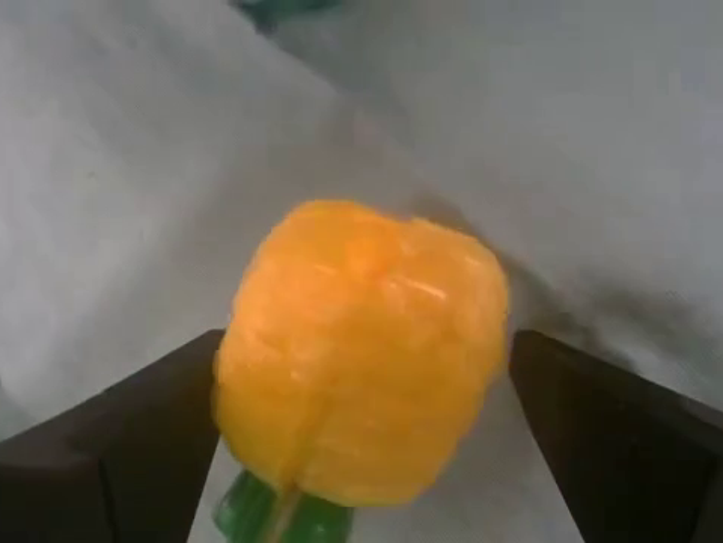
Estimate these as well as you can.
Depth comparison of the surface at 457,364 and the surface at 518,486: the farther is the surface at 518,486.
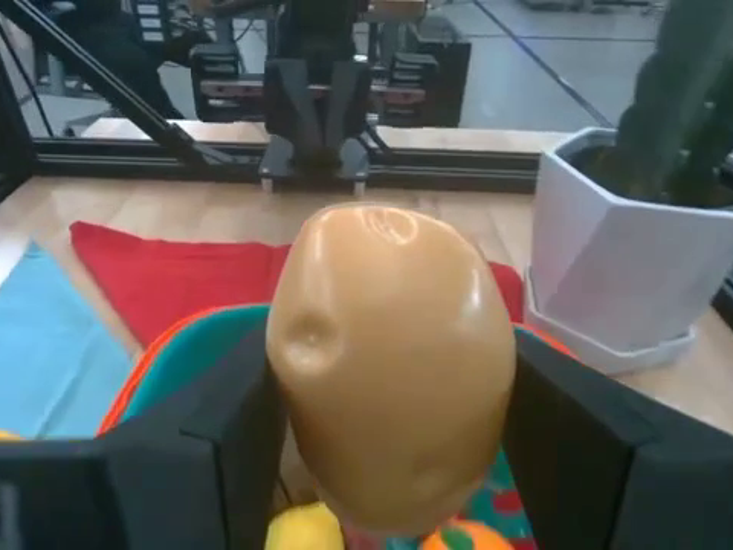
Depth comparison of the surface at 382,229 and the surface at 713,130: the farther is the surface at 713,130.
